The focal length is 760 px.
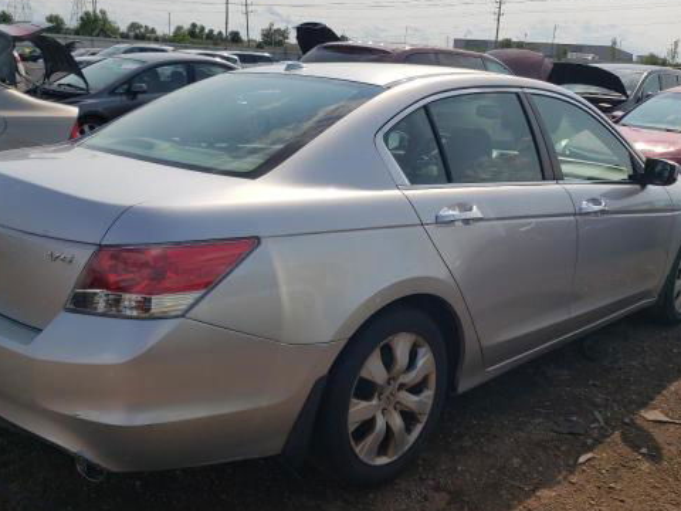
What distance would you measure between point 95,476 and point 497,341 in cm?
173

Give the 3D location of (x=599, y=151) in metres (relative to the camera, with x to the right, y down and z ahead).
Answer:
(1.44, -0.58, 4.23)

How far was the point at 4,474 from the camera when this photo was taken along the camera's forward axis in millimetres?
2872

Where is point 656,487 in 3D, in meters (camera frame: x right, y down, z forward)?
(1.30, 0.95, 3.14)

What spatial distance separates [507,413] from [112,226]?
7.32ft

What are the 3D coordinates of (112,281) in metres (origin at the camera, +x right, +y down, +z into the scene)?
(-0.65, 0.08, 2.21)

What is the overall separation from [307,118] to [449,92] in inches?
27.5

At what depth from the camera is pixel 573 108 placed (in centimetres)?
407

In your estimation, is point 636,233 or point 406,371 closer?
point 406,371

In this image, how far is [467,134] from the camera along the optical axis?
10.9 feet

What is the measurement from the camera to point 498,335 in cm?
330

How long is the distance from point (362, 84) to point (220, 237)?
1.21 meters

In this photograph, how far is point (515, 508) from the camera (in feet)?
9.59

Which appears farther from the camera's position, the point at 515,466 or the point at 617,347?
the point at 617,347

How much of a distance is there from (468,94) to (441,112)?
0.81 ft

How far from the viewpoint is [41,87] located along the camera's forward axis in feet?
29.3

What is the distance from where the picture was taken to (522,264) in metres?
3.30

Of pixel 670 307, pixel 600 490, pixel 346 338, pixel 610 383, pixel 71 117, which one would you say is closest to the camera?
pixel 346 338

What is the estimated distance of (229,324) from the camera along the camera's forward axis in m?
2.29

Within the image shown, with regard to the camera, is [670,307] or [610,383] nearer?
[610,383]

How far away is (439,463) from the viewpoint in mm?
3196

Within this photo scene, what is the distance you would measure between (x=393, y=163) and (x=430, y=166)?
246mm

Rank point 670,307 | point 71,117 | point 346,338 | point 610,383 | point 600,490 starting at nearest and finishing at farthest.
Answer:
point 346,338, point 600,490, point 610,383, point 670,307, point 71,117
